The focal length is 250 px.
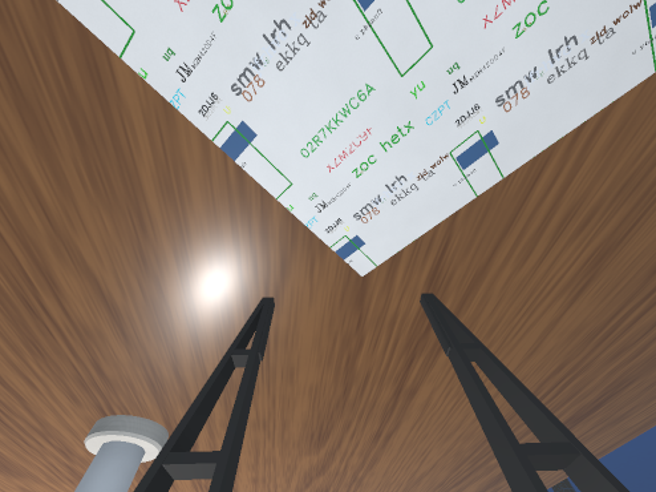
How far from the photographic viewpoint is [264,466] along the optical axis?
413mm

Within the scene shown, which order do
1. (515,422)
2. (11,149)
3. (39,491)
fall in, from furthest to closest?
(39,491)
(515,422)
(11,149)

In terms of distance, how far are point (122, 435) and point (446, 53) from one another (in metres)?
0.474

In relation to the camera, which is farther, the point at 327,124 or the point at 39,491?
the point at 39,491

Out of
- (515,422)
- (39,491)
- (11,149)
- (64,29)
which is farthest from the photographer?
(39,491)

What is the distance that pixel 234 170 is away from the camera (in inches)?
6.23

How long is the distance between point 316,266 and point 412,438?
1.144ft

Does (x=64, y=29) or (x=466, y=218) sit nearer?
(x=64, y=29)

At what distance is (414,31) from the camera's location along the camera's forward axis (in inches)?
4.98

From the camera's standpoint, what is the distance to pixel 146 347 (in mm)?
244

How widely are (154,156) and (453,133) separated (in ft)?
0.592

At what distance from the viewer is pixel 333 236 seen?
0.613ft

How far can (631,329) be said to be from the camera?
0.263 metres

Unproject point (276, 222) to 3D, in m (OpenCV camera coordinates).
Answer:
(-0.037, -0.017, 0.179)

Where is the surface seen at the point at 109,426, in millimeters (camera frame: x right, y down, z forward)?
(-263, 215, 298)

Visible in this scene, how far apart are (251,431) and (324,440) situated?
0.353ft

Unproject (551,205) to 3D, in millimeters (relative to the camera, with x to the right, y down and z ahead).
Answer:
(158, -29, 183)

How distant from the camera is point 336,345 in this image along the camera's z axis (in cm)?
25.5

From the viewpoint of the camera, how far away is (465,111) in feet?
0.482

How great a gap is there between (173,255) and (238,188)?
7.8 cm

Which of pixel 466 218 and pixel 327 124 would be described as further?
pixel 466 218

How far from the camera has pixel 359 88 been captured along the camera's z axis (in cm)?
13.8

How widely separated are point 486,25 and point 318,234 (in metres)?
0.145
